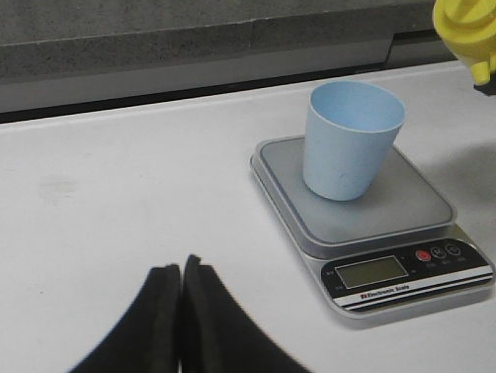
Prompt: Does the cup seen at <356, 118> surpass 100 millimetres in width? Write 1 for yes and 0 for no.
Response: 0

